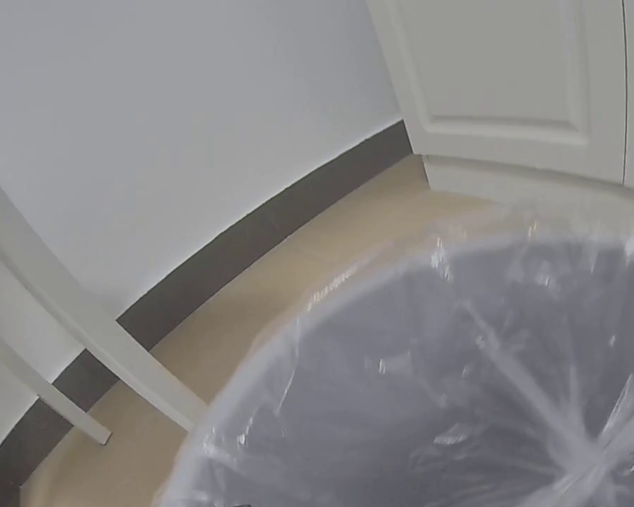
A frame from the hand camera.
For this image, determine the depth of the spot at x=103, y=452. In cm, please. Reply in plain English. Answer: Roughly 53.4 cm.
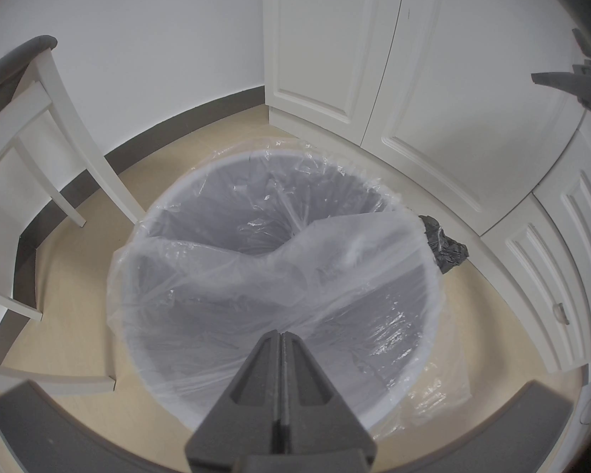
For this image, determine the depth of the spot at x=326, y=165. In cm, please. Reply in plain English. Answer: Roughly 17.0 cm.
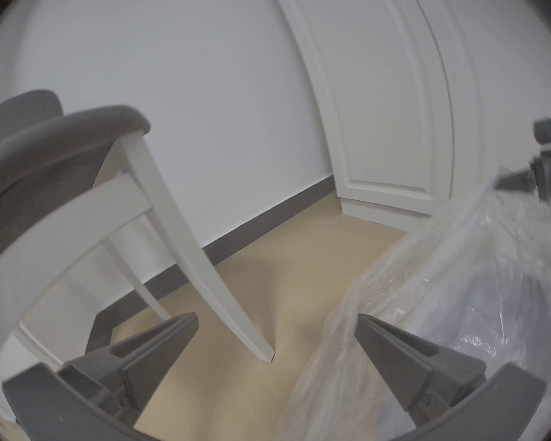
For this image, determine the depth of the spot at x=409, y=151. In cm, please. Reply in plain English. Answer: Roughly 36.5 cm.
